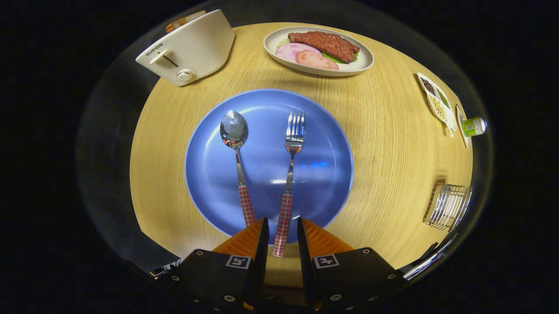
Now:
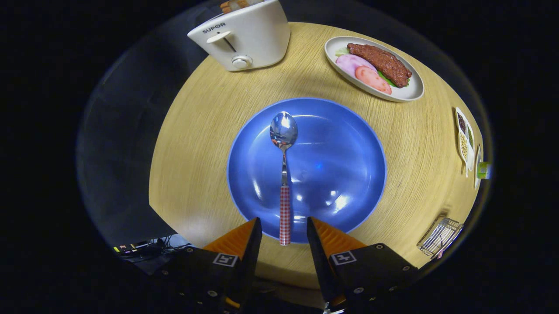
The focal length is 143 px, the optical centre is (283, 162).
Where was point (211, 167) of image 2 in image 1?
[177, 182]
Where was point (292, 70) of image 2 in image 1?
[236, 71]
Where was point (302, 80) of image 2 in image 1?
[244, 79]
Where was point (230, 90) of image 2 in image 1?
[181, 103]
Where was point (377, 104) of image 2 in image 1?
[325, 83]
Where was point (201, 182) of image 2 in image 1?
[173, 199]
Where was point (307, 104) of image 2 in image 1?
[248, 98]
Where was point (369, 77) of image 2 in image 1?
[312, 59]
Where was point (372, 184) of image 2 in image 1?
[339, 166]
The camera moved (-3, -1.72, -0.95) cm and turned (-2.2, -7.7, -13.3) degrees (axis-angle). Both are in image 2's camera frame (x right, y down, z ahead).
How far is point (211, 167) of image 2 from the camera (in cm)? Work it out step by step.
Same point in image 1: (177, 182)
Lens distortion: too large to triangulate
Depth by eye: about 22.0 cm
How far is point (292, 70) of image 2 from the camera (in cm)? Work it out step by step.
Same point in image 1: (236, 71)
Lens distortion: too large to triangulate
Depth by eye: about 19.7 cm
